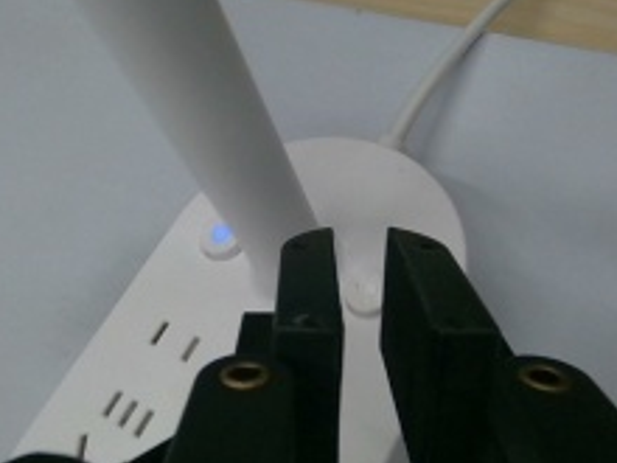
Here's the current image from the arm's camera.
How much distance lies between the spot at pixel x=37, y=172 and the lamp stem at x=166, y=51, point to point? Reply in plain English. I'd say 8.1 inches.
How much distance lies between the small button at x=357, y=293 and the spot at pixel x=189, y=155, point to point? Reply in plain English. I'd say 2.6 inches.
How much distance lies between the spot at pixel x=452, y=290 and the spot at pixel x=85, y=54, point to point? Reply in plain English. I'd say 11.5 inches.
